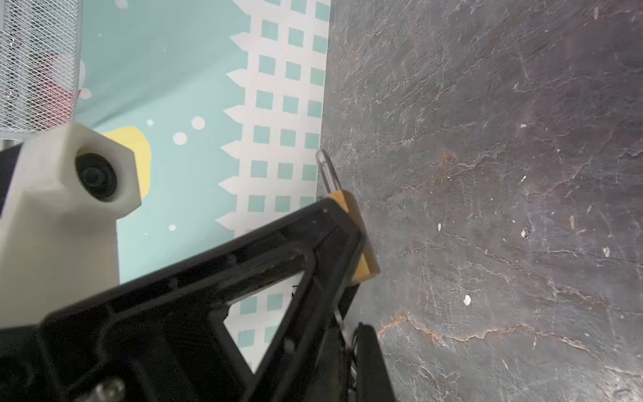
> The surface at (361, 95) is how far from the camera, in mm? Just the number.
413
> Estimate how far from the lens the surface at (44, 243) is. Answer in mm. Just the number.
118
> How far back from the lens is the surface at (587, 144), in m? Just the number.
0.164
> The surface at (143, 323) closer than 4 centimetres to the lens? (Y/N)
N.
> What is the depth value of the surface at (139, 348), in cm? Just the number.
9.0
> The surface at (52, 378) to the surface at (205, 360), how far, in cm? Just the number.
3.4
